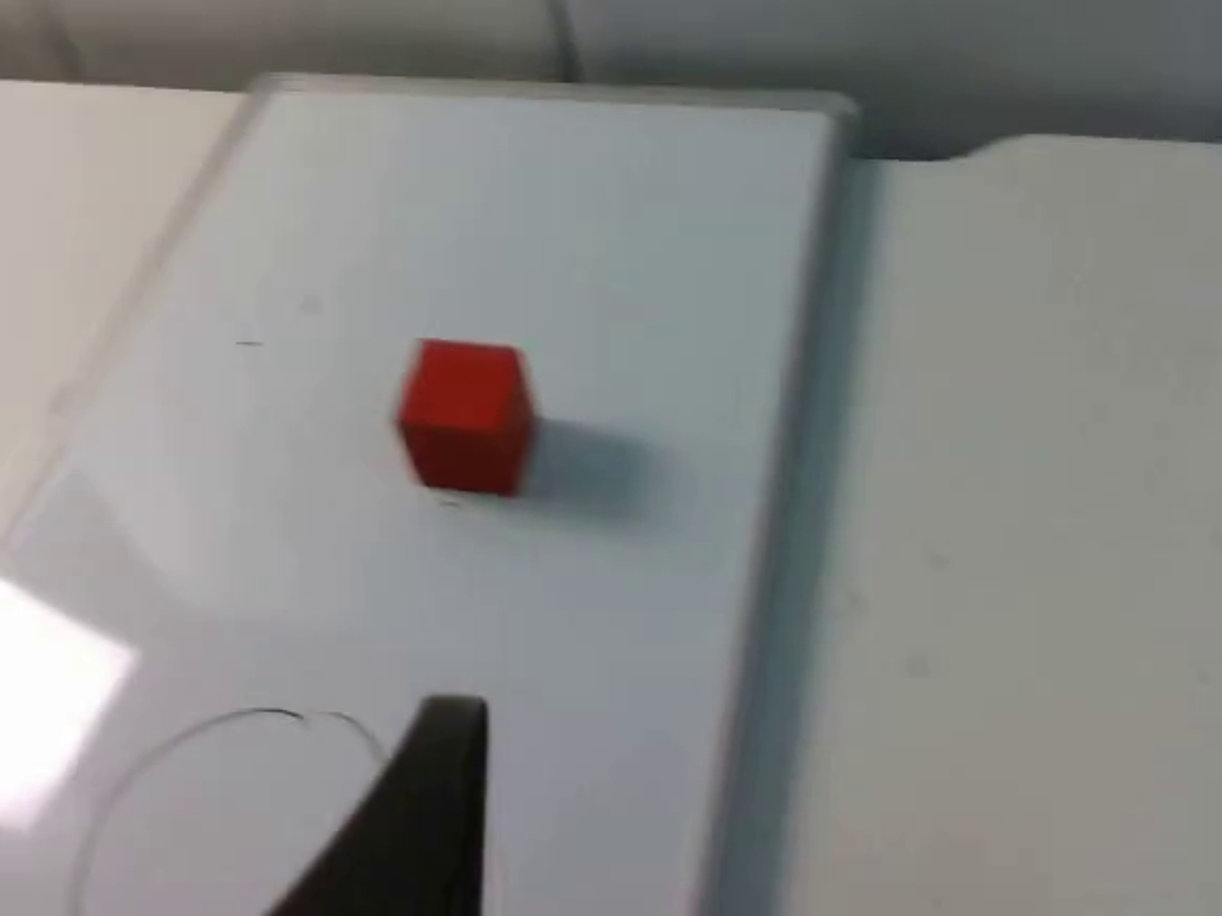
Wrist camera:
Prompt: Estimate the red cube at (464, 417)'s real width, not how big it looks in the image. Answer in a sentence.
Response: To fit around the red cube at (464, 417), the fingers should spread 6.4 centimeters.

Prompt: I need the actual distance from the circle at (228, 810) to the red cube at (464, 417), not the on-screen one. Answer in a sentence.
Response: The distance from the circle at (228, 810) to the red cube at (464, 417) is 19.4 centimeters.

